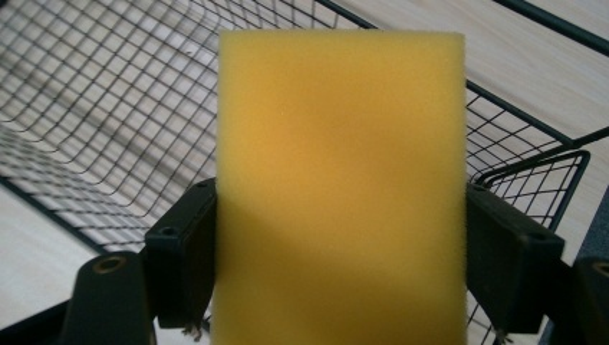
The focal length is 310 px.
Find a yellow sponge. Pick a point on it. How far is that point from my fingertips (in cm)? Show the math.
Where the fingertips would meet: pixel (328, 190), depth ≈ 11.2 cm
Yellow sponge: pixel (342, 187), depth ≈ 8.0 cm
Forward = object depth - fingertip depth = 8.0 - 11.2 = -3.2 cm
Right of the fingertips ≈ 0.1 cm
Down from the fingertips ≈ -0.3 cm
Total distance = sqrt(forward^2 + right^2 + down^2) = sqrt((-3.2)^2 + 0.1^2 + (-0.3)^2) = 3.2 cm
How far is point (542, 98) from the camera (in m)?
0.217
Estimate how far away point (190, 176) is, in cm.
21.0
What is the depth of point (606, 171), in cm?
21.1
